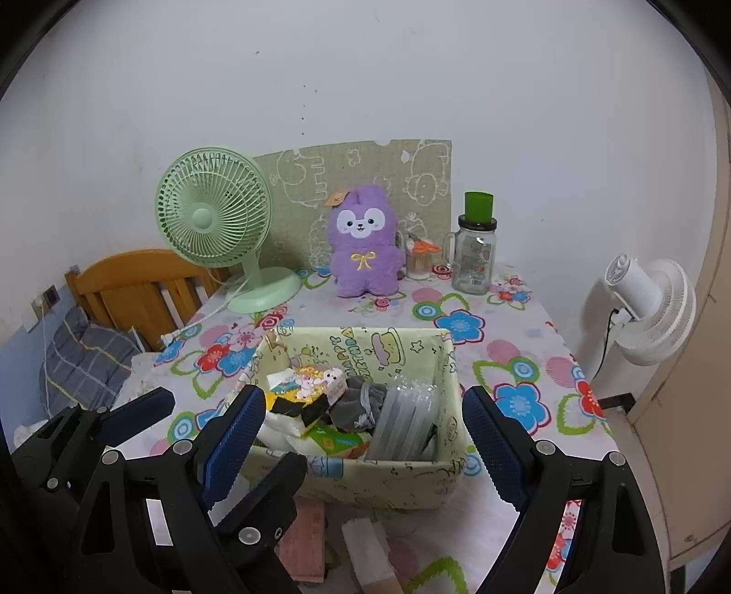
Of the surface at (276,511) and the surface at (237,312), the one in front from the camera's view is the surface at (276,511).
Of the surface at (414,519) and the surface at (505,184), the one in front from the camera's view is the surface at (414,519).
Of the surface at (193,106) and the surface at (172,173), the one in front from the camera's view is the surface at (172,173).
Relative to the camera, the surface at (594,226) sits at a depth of 508 millimeters.
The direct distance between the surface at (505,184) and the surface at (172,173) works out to 637 millimeters.
